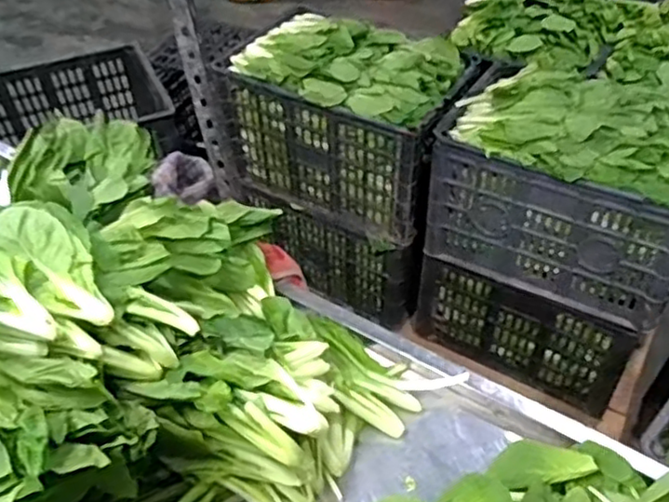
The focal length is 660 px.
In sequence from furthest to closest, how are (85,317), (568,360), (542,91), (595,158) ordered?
(568,360)
(542,91)
(595,158)
(85,317)

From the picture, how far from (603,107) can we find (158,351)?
3.146 ft

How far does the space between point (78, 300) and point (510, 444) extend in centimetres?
41.2

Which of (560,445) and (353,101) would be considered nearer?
(560,445)

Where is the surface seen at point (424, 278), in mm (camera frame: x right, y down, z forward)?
(200, 60, 1444)

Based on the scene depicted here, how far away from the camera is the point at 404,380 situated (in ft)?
2.249

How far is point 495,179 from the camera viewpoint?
1.186 metres

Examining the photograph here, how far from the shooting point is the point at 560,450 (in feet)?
1.974

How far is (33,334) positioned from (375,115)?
847 millimetres

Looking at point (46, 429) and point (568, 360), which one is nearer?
point (46, 429)

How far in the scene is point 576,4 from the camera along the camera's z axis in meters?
1.499

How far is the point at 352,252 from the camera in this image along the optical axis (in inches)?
58.98

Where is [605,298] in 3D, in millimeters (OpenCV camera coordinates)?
(512, 89, 1215)

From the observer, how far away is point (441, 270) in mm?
1402

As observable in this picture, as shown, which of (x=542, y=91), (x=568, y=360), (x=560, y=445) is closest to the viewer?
(x=560, y=445)

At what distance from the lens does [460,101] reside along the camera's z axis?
4.195 feet

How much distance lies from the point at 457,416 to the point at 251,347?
0.227 meters

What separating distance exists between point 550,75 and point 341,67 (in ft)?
1.328

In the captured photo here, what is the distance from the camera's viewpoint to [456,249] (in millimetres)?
1337

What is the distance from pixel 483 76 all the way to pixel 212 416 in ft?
3.466

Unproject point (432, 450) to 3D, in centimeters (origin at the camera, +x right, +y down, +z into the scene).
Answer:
(9.6, 19.5, 63.4)

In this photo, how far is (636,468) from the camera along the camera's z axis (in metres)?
0.595

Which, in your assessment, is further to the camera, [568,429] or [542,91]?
[542,91]
